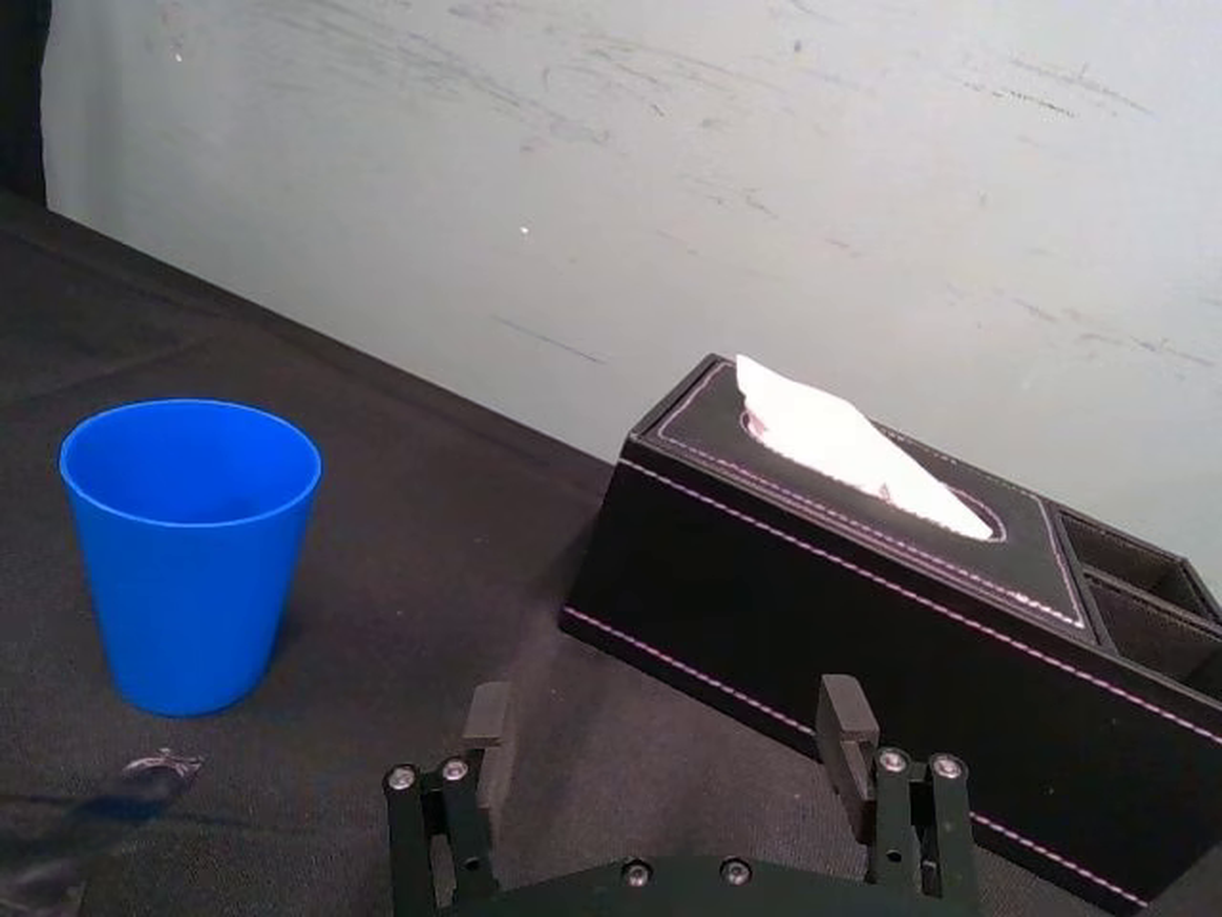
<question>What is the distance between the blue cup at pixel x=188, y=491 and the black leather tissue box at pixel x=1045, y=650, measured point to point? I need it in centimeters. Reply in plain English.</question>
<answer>28.4 cm or so.</answer>
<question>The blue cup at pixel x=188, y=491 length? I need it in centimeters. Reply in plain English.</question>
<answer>That's around 9.5 cm.</answer>
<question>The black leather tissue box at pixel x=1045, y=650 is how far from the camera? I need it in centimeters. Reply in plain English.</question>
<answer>Estimated at 24.5 cm.</answer>
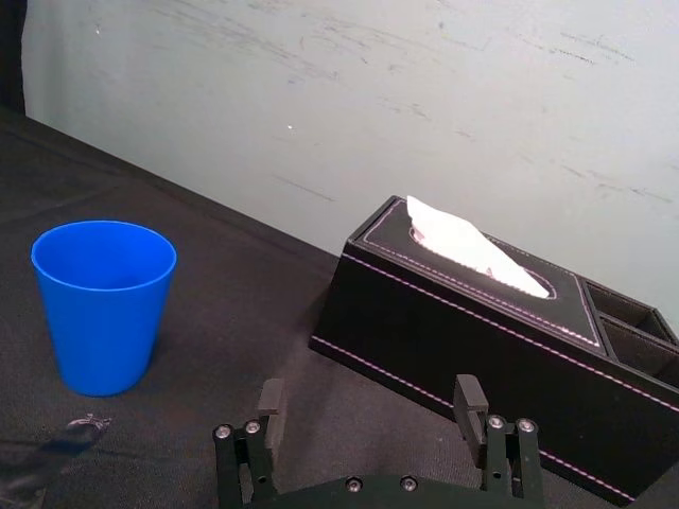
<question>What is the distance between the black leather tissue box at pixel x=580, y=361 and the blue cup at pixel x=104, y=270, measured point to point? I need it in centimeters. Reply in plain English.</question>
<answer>28.5 cm or so.</answer>
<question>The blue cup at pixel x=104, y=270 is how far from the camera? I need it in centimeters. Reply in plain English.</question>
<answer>Estimated at 24.1 cm.</answer>
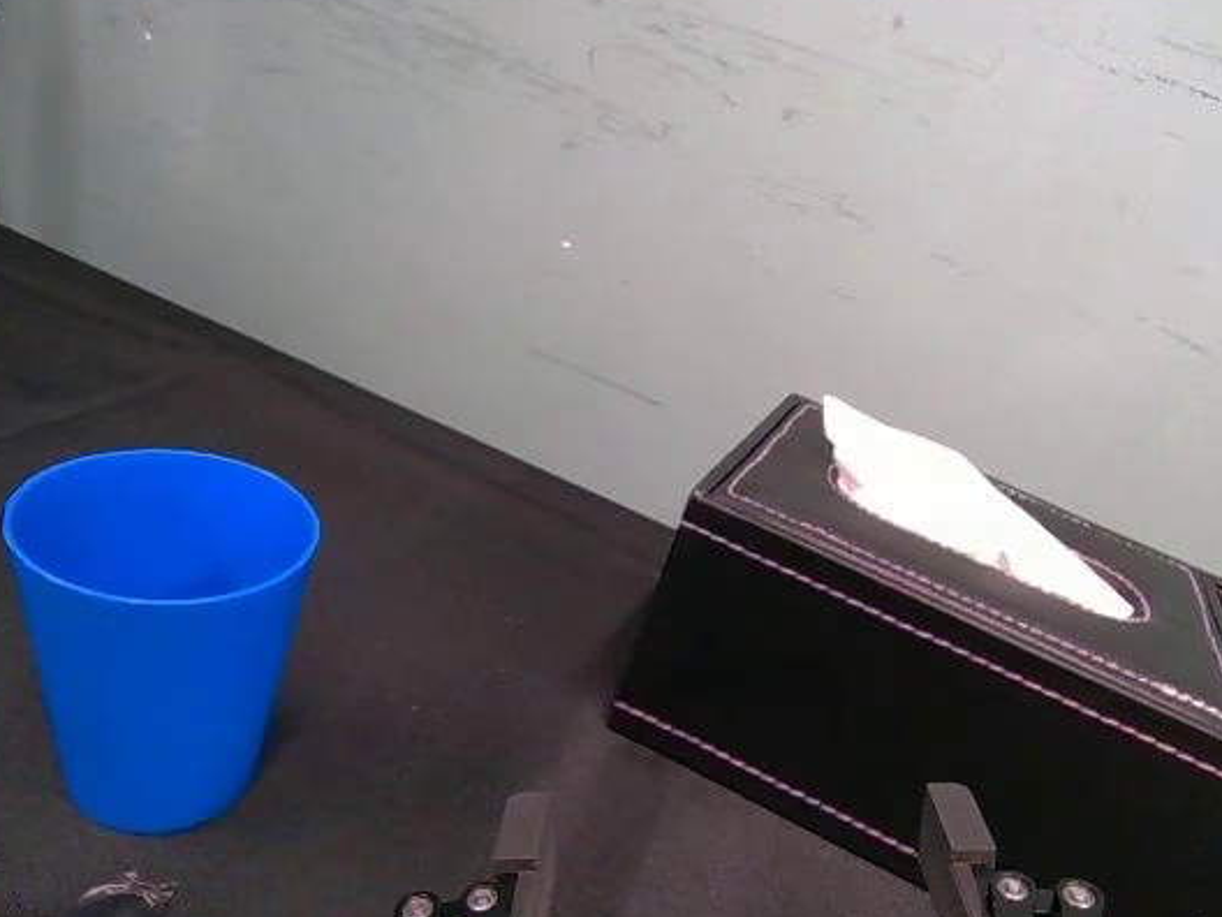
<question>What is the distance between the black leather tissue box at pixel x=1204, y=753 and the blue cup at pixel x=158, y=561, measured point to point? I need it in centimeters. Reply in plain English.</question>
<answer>28.5 cm or so.</answer>
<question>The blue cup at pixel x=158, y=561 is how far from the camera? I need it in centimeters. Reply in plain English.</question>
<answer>Estimated at 24.1 cm.</answer>
